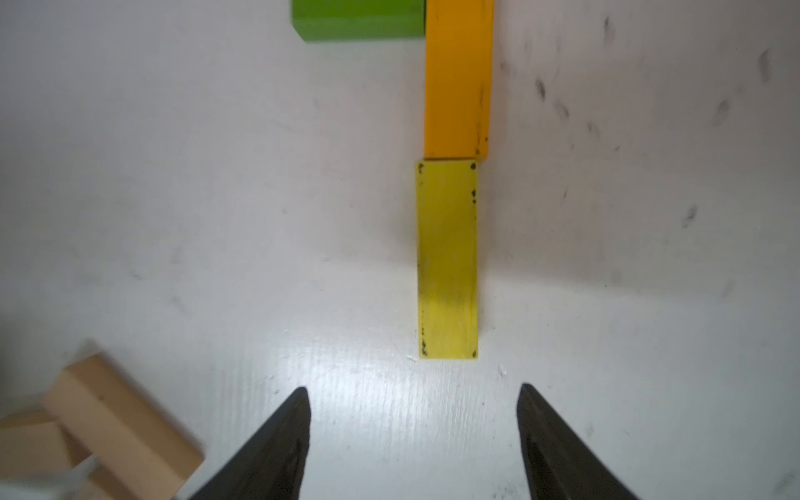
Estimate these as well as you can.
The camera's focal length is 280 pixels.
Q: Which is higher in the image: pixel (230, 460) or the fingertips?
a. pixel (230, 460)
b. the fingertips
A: b
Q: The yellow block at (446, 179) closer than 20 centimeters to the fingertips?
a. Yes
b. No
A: a
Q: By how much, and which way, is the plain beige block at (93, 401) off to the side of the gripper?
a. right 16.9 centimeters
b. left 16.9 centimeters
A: b
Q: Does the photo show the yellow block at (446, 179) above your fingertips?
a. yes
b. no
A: a
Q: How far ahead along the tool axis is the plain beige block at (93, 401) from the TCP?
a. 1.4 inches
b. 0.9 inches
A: a
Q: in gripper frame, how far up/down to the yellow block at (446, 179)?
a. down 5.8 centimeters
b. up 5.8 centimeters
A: b
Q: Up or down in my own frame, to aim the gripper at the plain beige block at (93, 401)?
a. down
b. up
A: a
